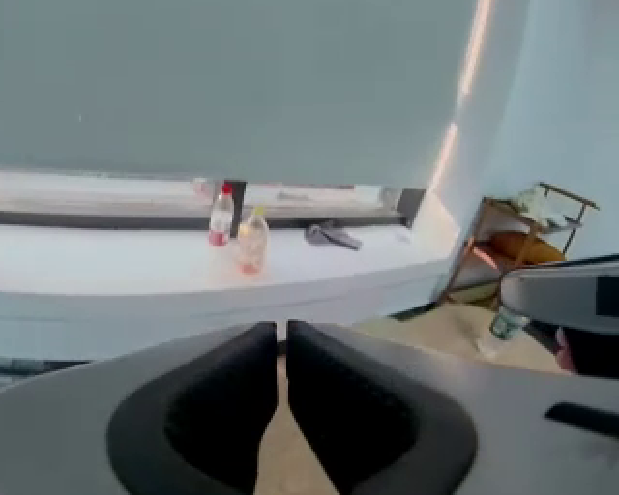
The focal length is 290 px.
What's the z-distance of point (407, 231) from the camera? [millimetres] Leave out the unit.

1579

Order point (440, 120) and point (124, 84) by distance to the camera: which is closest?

point (124, 84)

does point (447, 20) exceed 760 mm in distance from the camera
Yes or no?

yes

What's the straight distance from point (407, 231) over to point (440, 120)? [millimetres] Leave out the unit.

608

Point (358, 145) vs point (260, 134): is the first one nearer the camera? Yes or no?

no

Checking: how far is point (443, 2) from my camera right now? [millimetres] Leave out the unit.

906

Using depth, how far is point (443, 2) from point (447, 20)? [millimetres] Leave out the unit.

79

